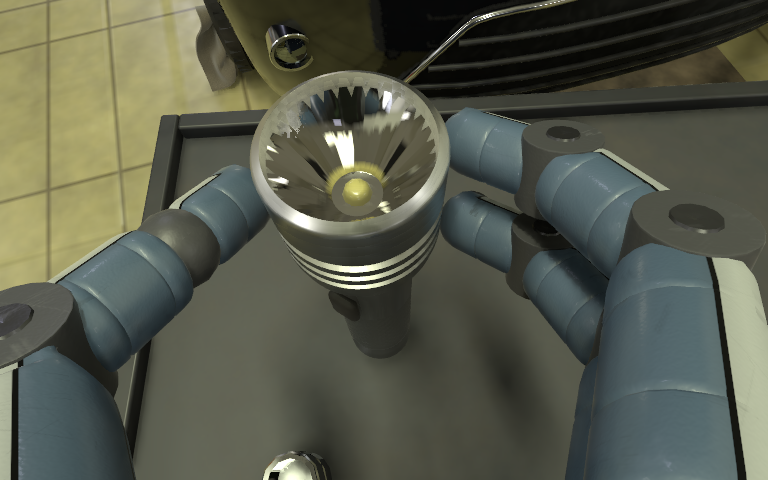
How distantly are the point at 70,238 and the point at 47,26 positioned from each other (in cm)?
85.6

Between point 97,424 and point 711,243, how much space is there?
8.7cm

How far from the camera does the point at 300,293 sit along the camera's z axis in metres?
0.26

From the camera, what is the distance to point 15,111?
1.51 meters

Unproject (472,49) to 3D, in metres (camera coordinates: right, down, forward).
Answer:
(0.156, -0.335, 0.857)

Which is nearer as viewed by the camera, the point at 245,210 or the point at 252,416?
the point at 245,210

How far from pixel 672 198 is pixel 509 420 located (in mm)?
183

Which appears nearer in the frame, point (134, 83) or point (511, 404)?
point (511, 404)

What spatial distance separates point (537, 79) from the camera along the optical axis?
96.7 cm

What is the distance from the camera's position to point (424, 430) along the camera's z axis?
23.3cm

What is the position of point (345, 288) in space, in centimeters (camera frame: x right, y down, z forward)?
(-1.0, 1.3, 12.6)

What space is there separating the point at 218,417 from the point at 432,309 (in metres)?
0.12

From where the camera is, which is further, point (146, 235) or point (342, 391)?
point (342, 391)

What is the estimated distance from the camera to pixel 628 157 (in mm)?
293

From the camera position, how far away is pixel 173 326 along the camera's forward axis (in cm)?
25.9

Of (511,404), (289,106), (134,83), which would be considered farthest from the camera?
(134,83)

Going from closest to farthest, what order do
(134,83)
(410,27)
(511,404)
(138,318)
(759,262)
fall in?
(138,318)
(511,404)
(759,262)
(410,27)
(134,83)

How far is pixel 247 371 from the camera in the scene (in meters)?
0.25

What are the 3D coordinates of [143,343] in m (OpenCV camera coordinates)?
(-0.046, 0.020, 0.092)

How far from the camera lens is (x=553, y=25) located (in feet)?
2.75

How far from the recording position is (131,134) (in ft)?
4.78

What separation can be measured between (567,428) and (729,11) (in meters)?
1.03

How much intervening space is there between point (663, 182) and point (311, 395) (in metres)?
0.23
